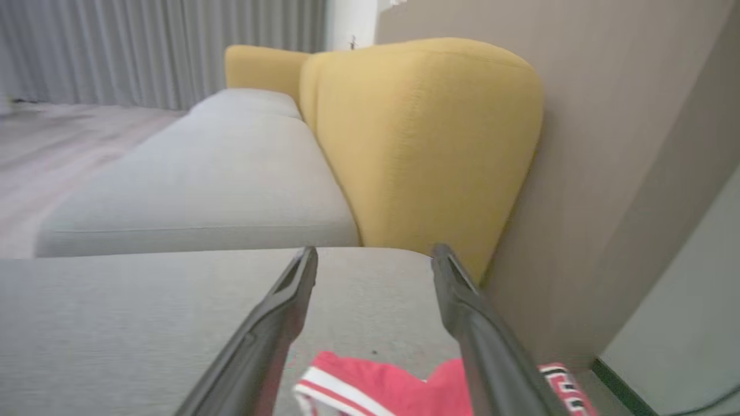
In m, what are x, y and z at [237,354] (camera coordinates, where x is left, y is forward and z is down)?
(0.031, 0.066, 0.029)

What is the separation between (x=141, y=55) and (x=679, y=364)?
4.00m

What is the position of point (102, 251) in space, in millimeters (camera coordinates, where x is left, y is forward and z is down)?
(430, 444, 31)

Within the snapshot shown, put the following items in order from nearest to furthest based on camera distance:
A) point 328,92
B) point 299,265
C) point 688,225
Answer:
point 299,265, point 688,225, point 328,92

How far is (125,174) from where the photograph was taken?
58.8 centimetres

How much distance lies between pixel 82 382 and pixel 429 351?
28.3 cm

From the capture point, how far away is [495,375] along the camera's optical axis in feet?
0.21

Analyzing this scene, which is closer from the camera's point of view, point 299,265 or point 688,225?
point 299,265

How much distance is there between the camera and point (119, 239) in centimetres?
45.3

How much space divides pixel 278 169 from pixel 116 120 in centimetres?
252.7

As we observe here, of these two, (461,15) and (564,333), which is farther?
(461,15)

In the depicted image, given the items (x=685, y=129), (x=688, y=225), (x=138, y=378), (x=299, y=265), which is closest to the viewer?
(x=299, y=265)

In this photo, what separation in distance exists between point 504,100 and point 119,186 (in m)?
0.72

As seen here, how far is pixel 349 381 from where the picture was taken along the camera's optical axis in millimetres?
186

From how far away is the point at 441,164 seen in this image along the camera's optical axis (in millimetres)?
511

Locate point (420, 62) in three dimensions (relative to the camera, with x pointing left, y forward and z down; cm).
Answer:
(-8.0, 45.5, -27.2)

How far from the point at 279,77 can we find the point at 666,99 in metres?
2.48

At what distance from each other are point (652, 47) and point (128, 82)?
149.22 inches

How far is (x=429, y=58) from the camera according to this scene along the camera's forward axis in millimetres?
450

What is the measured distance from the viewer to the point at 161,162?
2.135ft

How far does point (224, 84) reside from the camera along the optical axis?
9.586ft

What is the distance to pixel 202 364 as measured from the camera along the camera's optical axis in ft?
0.75

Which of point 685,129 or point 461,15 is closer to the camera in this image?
point 685,129
